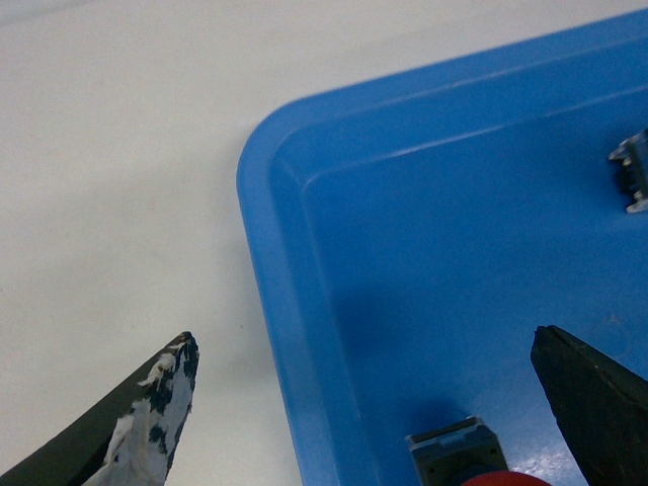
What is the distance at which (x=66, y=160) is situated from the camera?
7.91 inches

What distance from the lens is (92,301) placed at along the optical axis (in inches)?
7.21

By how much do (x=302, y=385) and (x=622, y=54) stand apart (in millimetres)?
189

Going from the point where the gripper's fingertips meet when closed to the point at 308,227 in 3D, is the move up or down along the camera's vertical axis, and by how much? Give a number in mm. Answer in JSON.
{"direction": "up", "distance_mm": 35}

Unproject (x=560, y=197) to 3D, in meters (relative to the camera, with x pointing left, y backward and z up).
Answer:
(-0.100, -0.183, 0.026)

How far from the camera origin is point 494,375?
16.6 centimetres

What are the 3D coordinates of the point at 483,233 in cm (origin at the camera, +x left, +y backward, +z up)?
(-6.5, -18.0, 1.0)

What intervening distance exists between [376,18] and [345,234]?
0.381 ft

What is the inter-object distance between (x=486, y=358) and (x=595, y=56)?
135mm

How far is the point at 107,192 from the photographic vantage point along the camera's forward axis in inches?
7.68

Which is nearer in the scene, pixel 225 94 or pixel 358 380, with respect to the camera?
pixel 358 380

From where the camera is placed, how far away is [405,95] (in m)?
0.18

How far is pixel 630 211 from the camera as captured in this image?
0.18 metres

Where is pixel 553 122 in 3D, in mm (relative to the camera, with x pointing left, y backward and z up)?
(-101, -191, 63)

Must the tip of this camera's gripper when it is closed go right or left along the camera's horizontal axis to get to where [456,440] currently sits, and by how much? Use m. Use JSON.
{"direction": "right", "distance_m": 0.032}

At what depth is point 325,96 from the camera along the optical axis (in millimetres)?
168

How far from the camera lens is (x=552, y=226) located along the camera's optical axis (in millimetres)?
180

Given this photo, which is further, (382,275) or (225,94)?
(225,94)

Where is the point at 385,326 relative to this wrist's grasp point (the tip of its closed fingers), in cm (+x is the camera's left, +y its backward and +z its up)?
(-1.2, -7.1, -0.7)

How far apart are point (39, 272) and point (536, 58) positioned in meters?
0.24

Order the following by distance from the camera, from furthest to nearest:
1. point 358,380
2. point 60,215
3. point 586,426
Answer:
point 60,215 > point 358,380 > point 586,426

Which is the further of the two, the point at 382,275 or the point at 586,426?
the point at 382,275

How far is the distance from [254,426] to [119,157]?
142 millimetres

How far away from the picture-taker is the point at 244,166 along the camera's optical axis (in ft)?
0.53

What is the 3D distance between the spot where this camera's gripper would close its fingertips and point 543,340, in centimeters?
4.3

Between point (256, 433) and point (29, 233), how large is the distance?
0.464 ft

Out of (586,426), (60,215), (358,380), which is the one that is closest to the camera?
(586,426)
